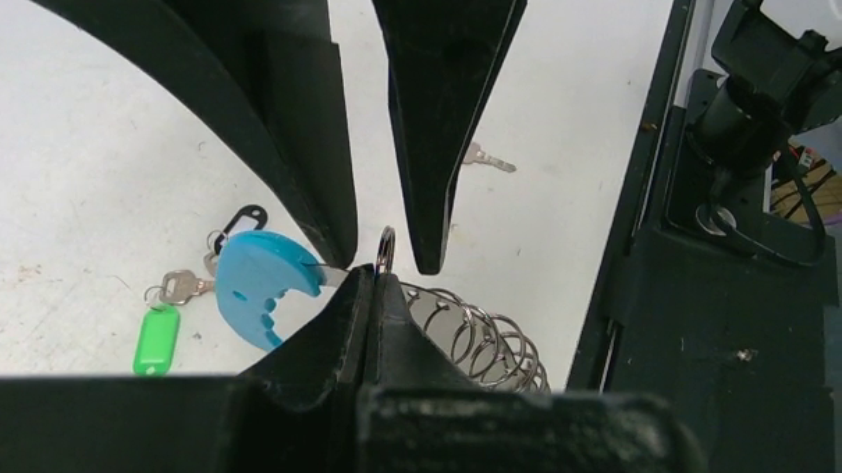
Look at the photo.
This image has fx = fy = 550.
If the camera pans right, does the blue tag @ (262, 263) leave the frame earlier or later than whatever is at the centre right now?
earlier
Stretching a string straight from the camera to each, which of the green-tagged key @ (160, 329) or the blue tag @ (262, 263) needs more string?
the green-tagged key
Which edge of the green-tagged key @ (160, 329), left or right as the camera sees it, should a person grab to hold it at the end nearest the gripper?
right
